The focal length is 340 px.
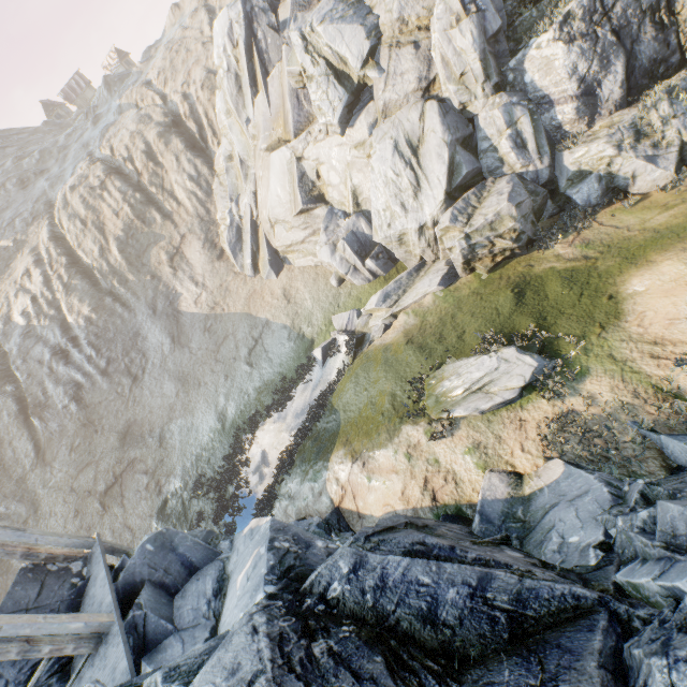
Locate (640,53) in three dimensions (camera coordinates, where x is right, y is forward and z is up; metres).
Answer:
(9.89, 11.45, 9.67)

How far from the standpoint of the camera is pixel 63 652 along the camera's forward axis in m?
7.71

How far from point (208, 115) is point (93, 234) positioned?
1582 cm

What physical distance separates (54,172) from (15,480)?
43236mm

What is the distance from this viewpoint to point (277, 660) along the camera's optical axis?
3994 millimetres

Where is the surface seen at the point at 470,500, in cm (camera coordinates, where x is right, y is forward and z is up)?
(339, 916, -420)

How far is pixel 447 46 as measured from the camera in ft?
43.4

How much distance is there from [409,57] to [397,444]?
1651 centimetres

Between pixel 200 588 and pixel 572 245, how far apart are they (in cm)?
1618

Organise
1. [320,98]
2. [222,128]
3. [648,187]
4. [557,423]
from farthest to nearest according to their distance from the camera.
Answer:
[222,128] → [320,98] → [648,187] → [557,423]

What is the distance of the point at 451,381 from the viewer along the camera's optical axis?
11.5 meters

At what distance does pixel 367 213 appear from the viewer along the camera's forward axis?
1892 cm

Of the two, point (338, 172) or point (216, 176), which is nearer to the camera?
point (338, 172)

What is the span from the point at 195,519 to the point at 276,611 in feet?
52.3

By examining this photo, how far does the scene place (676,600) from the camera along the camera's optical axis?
10.9 ft

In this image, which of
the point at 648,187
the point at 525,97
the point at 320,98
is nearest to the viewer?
the point at 648,187

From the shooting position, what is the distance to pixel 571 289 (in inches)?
432

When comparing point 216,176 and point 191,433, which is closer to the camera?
point 191,433

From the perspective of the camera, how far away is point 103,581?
31.0 ft

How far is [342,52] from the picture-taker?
16.5 metres

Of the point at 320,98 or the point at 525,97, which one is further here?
the point at 320,98

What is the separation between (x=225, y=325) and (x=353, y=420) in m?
14.4

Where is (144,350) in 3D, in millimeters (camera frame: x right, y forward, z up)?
(-15905, 27438, -557)
